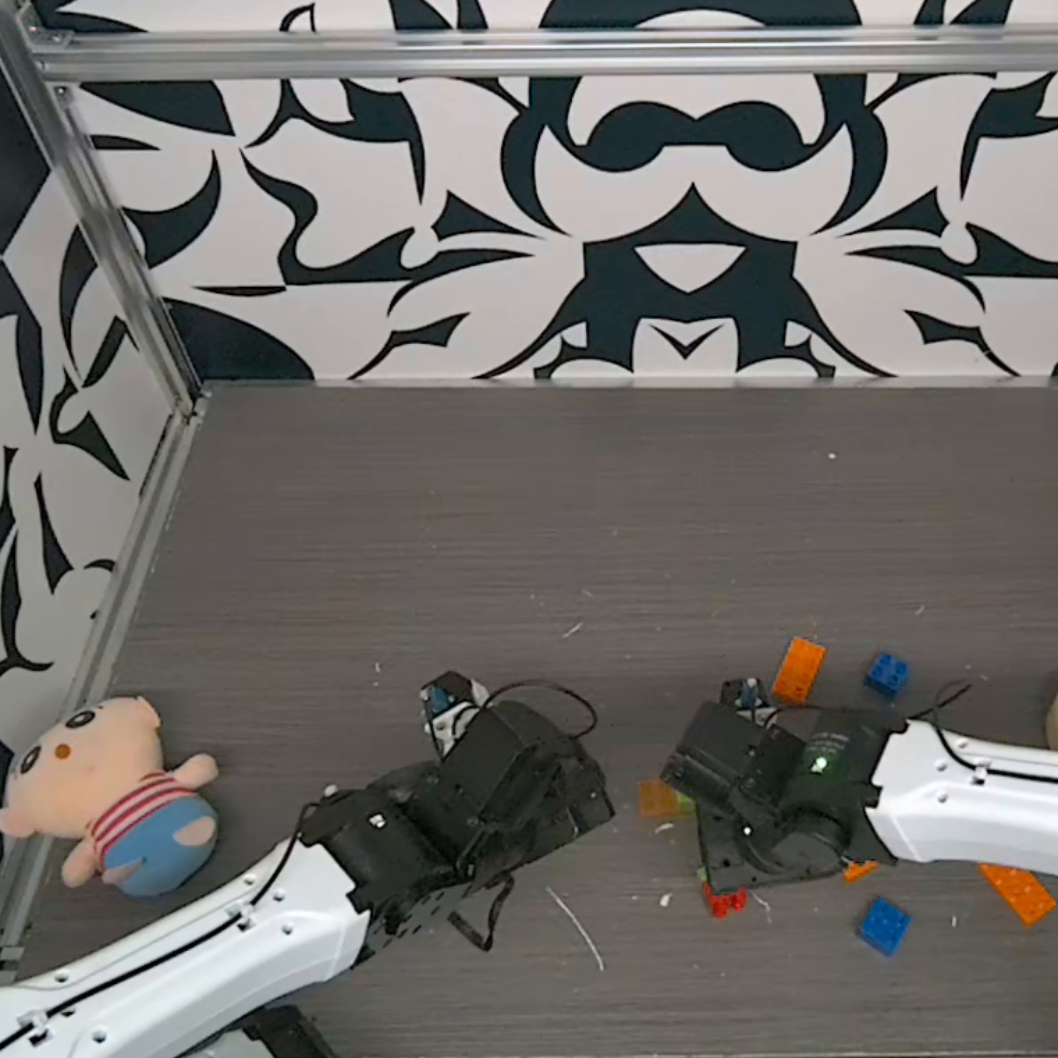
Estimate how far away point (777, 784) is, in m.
0.647
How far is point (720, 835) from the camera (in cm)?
75.2
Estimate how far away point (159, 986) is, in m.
0.478
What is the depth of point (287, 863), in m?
0.541
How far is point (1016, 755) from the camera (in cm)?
55.3
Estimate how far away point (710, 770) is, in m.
0.662
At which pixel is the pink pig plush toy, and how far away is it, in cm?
(138, 820), 82.2 cm
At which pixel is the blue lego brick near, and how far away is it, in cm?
(884, 923), 83.1 cm
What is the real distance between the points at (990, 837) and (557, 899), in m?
0.437
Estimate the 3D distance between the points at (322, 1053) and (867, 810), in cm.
39.6
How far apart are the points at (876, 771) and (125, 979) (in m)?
0.379
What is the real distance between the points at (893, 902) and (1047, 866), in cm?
35.6
